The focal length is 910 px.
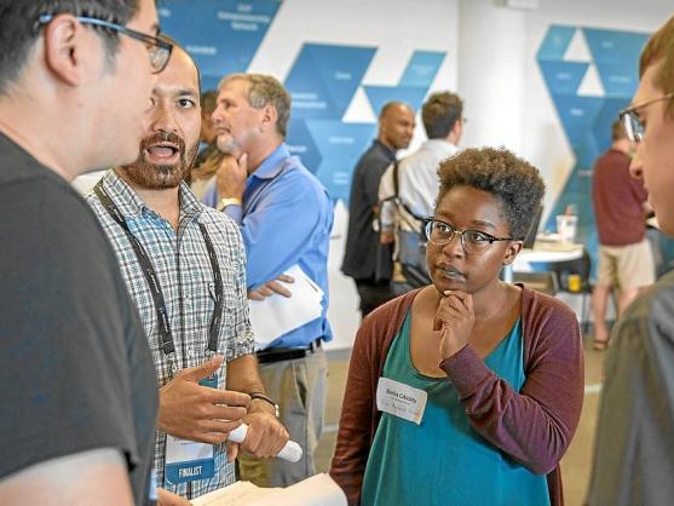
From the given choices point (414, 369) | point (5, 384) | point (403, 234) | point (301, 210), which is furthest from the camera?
point (403, 234)

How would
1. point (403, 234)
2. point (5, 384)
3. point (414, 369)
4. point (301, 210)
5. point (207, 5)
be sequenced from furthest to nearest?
point (207, 5) → point (403, 234) → point (301, 210) → point (414, 369) → point (5, 384)

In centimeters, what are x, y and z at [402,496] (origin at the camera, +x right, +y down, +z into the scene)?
(13, 47, 177)

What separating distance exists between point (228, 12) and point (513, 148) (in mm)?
2478

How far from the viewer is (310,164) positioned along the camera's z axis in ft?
22.3

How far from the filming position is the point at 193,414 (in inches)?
65.9

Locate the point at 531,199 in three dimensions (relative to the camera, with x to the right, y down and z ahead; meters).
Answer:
(0.43, -0.12, 2.03)

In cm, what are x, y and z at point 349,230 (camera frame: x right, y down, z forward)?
(7, -14, 564)

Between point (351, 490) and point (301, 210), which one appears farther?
point (301, 210)

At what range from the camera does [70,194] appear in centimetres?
85

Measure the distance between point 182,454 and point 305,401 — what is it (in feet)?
4.40

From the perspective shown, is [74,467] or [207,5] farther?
[207,5]

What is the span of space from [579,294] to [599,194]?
3.80ft

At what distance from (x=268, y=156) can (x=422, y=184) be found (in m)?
1.84

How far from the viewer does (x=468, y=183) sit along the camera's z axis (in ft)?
6.51

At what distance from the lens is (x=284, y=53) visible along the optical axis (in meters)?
6.65

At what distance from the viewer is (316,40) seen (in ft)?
22.2

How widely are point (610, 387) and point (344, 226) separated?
603 centimetres

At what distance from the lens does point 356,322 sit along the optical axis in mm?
7092

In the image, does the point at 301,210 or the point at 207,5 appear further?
the point at 207,5

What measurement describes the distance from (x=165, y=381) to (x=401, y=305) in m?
0.51

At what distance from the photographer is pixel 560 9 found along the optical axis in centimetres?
791

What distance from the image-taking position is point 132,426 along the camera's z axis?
85 centimetres
